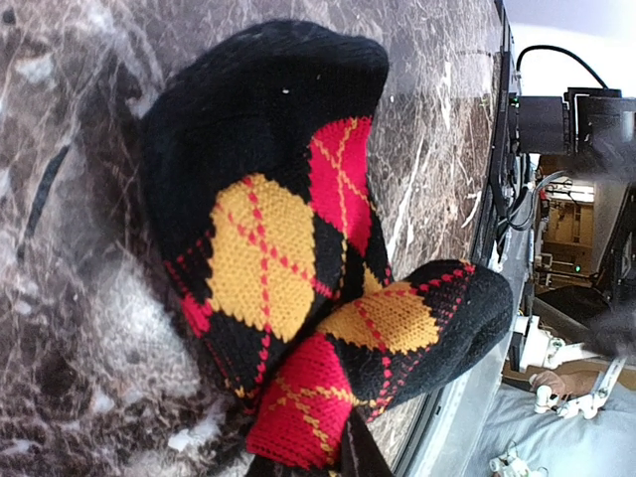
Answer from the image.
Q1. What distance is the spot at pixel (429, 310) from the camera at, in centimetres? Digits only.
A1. 8.7

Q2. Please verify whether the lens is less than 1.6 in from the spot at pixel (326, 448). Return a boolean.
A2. False

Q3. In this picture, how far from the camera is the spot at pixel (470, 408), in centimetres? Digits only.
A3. 35.6

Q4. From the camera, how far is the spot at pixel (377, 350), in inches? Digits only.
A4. 3.3

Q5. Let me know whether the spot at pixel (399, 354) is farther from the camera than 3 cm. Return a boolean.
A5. True

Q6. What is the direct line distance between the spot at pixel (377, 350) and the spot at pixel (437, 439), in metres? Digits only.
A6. 0.245

